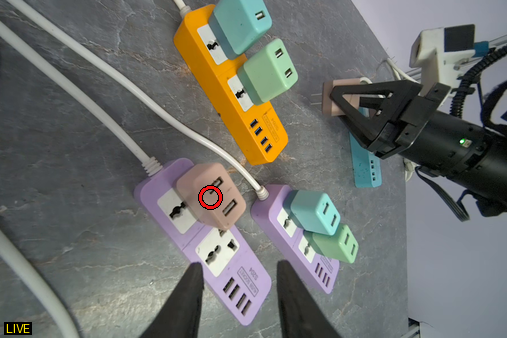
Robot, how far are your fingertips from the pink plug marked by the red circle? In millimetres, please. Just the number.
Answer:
45
